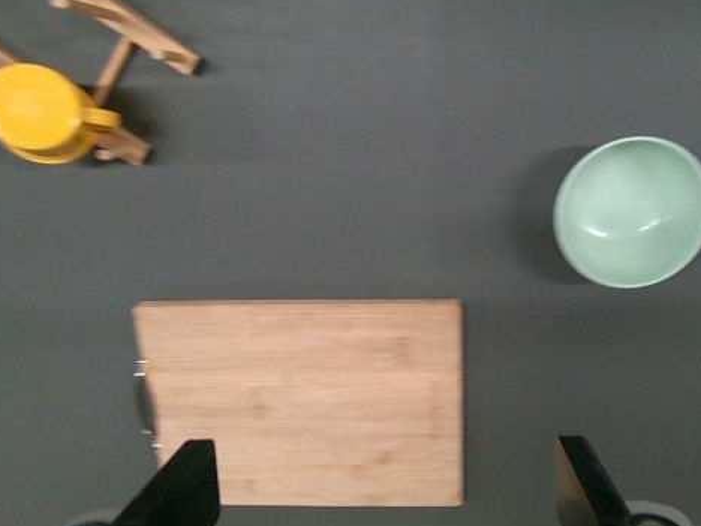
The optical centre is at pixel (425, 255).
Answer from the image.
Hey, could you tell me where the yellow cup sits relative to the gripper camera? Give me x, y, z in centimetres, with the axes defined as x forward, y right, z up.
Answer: (44.7, -30.8, 11.5)
